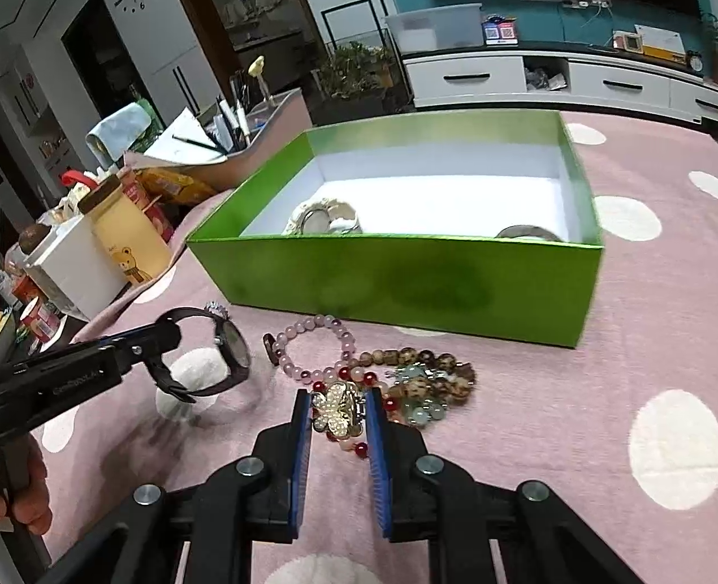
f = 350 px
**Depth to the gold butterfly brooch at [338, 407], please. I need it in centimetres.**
That's 11.8 cm.

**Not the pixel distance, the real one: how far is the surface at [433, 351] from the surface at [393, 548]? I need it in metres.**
It comes to 0.115 m.

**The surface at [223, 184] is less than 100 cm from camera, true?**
Yes

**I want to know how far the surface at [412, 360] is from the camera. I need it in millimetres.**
Its depth is about 197 mm.

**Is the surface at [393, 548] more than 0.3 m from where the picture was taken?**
No

